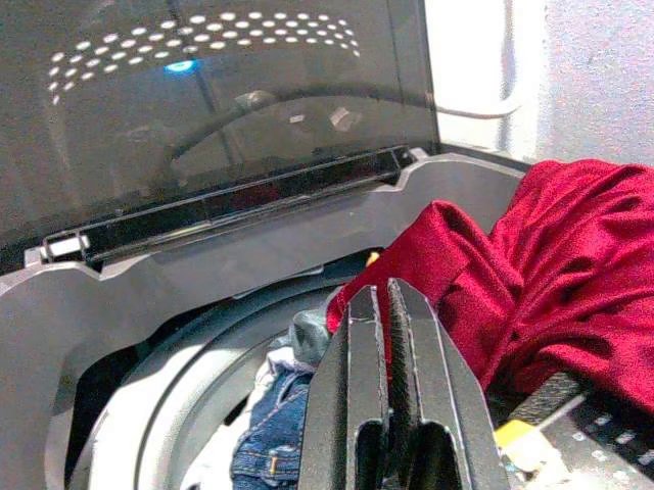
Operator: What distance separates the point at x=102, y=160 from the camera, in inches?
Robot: ~13.7 in
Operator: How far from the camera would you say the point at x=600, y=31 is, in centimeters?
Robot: ~62.5 cm
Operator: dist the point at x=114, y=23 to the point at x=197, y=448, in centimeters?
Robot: ~38.1 cm
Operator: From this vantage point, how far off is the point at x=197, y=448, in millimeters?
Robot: ~407 mm
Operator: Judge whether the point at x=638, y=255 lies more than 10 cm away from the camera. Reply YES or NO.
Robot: YES
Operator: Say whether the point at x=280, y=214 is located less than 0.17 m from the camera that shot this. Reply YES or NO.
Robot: NO
